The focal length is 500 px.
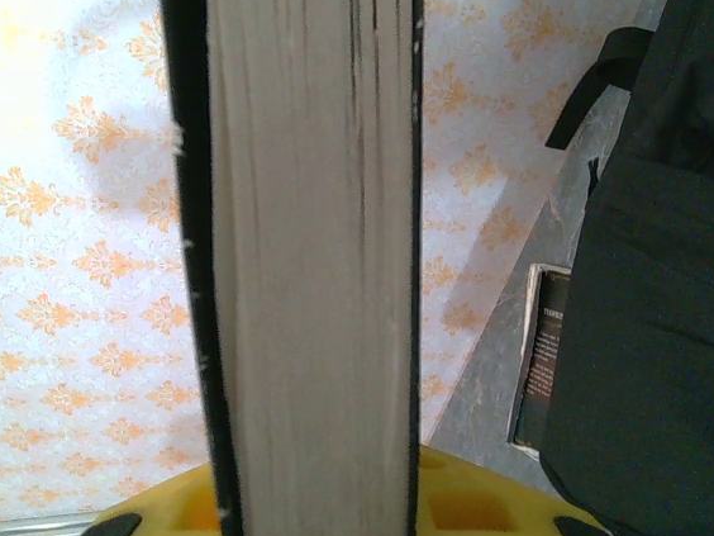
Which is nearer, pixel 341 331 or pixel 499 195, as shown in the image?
pixel 341 331

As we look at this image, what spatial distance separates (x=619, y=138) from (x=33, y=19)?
1.406 ft

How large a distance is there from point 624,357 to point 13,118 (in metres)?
0.492

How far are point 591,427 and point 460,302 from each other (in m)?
0.326

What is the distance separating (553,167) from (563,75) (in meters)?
0.100

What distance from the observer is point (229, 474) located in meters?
0.055

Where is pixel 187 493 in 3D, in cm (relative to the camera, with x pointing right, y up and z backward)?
(-2.4, -3.2, -6.9)

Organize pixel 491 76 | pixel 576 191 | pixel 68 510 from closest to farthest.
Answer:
pixel 491 76
pixel 576 191
pixel 68 510

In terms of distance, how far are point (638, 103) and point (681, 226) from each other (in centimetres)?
9.7

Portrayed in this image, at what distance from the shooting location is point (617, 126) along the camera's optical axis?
1.536ft

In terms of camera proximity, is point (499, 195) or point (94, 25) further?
point (499, 195)

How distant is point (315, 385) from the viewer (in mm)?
56

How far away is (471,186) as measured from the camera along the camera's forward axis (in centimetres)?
53.9

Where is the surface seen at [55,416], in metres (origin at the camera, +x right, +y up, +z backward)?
(-0.383, -0.188, -0.612)

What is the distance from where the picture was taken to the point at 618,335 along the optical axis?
32.3 centimetres

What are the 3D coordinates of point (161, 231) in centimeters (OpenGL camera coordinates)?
(-19.5, 3.7, -49.0)

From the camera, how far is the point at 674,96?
30.0 centimetres

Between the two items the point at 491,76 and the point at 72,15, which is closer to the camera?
the point at 72,15

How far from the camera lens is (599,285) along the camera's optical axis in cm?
34.3

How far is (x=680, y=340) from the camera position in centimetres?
28.9

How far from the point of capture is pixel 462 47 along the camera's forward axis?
445 millimetres

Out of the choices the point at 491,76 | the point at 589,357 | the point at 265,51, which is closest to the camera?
the point at 265,51

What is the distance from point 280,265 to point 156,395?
2.142ft
